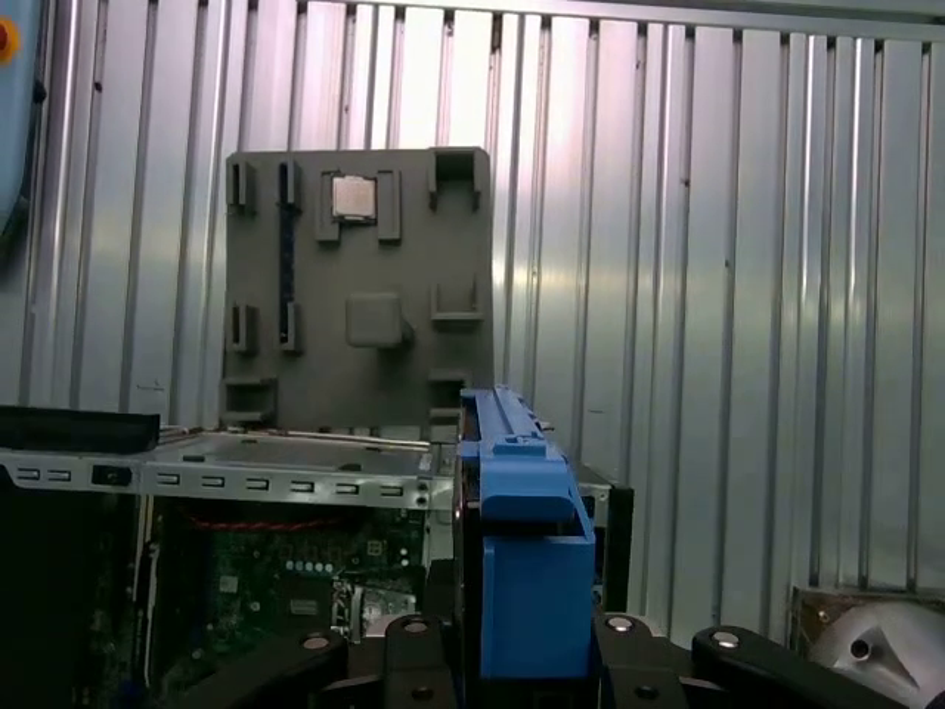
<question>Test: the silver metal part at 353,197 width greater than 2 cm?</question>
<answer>Yes</answer>
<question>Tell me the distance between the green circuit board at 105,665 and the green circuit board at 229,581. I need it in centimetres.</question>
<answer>11.0 cm</answer>
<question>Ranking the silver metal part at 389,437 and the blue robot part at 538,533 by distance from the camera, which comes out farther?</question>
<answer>The silver metal part</answer>
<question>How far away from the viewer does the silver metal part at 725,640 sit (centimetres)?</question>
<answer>11.1 cm</answer>
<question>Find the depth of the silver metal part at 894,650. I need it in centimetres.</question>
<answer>41.5 cm</answer>
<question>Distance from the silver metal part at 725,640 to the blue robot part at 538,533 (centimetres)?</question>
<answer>4.1 cm</answer>
